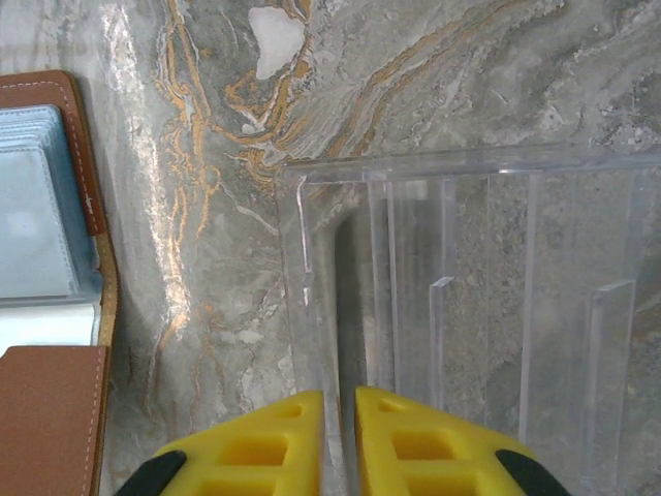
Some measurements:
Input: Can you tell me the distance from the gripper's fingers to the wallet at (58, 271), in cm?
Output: The fingertips are 11.5 centimetres from the wallet at (58, 271).
